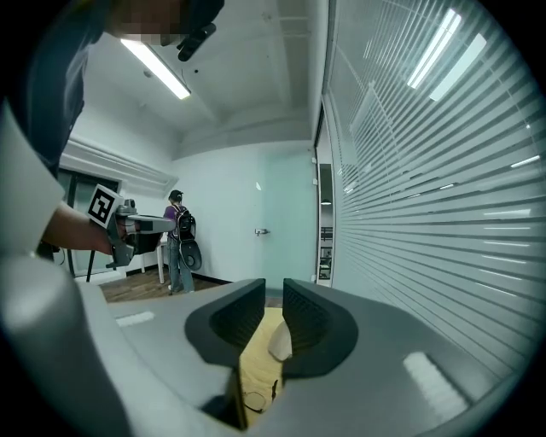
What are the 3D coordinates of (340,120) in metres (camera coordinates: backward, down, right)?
(-0.677, -0.630, 0.434)

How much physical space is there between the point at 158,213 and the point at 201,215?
1.28m

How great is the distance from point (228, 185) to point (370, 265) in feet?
6.88

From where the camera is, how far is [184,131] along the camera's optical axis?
8.192 feet

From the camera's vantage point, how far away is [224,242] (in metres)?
1.98

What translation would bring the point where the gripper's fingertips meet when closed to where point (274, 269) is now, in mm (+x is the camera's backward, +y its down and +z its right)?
(-1682, 710, 2)

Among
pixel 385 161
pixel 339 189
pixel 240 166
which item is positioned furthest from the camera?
pixel 240 166

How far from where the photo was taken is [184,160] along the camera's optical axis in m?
2.33

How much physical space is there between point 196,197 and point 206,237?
0.77 meters

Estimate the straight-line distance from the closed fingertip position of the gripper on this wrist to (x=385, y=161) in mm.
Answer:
524

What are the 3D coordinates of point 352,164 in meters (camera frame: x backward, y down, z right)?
(-0.602, -0.280, 0.418)

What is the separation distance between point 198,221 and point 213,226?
1.199 ft

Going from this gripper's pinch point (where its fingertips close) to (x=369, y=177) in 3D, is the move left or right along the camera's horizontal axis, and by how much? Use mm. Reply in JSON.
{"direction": "right", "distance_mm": 407}

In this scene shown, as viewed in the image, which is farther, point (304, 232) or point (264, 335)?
point (304, 232)

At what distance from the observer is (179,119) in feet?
6.75

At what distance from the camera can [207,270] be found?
2.02m

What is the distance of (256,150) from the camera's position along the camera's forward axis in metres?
1.99

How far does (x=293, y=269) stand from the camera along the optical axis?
1742 mm

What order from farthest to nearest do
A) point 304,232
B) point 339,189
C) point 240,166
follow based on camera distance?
point 240,166, point 304,232, point 339,189

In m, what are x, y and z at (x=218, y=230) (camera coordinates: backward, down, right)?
(-2.012, 0.235, -0.916)

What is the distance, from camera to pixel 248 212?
1.92m

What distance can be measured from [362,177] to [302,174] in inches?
53.05

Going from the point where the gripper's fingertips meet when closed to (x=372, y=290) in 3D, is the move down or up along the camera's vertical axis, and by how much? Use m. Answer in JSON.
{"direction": "down", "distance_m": 0.235}

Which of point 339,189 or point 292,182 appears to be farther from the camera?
point 292,182

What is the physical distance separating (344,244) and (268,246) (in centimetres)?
125.5

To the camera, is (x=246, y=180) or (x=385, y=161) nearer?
(x=385, y=161)

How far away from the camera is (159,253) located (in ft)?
5.50
